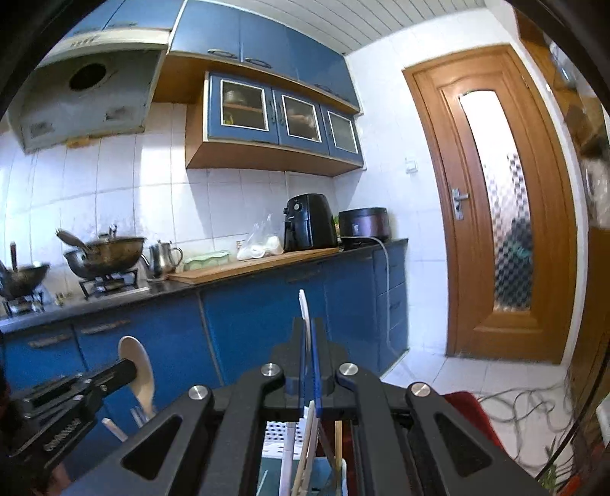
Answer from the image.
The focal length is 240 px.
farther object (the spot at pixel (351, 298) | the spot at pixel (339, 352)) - the spot at pixel (351, 298)
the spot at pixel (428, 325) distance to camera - 136 cm
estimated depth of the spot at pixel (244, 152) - 99 cm
